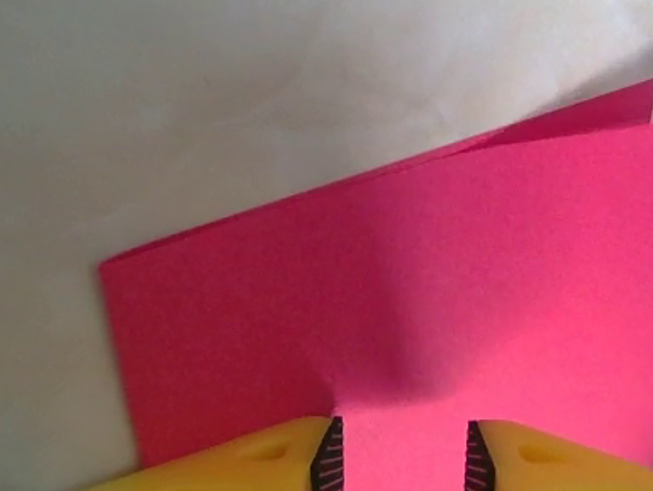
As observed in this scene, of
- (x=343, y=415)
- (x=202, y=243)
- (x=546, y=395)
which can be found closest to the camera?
(x=202, y=243)

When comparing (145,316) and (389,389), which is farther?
(389,389)

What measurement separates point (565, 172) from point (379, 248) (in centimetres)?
3.6

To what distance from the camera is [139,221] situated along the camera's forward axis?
6.6 cm

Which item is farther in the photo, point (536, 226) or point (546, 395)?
point (546, 395)

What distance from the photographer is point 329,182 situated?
0.08m

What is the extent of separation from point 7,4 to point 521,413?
0.11 m

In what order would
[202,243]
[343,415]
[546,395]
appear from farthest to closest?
1. [546,395]
2. [343,415]
3. [202,243]

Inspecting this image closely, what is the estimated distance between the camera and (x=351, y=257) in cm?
8.3

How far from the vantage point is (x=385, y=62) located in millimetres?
74

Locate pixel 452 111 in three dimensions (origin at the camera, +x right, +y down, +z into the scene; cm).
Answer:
(1.6, -1.7, 8.3)

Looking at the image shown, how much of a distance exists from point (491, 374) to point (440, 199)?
0.130 feet

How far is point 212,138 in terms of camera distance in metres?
0.07

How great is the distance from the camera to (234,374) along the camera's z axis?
3.18 inches

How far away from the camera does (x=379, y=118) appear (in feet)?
0.25

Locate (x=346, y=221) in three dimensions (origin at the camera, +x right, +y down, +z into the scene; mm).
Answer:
(3, -3, 80)

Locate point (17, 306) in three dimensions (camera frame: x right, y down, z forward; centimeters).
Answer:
(-2.7, 0.5, 6.3)

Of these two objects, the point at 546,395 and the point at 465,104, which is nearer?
the point at 465,104

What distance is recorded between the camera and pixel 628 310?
132 mm

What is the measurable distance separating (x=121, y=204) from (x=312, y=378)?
0.04 m

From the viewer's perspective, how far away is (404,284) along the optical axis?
9.0cm
